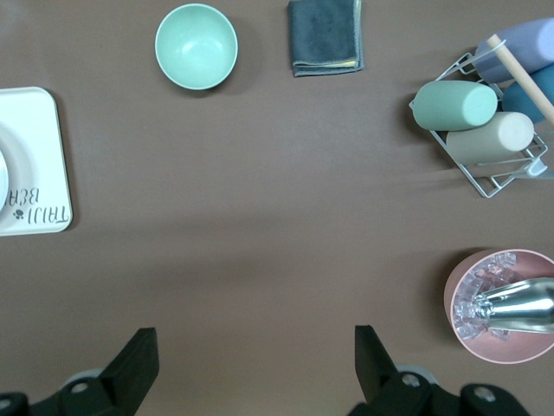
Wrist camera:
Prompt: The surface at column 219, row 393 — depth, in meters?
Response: 0.668m

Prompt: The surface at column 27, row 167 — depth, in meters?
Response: 0.621m

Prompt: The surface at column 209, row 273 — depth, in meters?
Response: 0.639m

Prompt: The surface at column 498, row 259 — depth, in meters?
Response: 0.583m

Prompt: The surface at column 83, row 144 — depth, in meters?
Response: 0.615m

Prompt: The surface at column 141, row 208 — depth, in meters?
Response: 0.627m

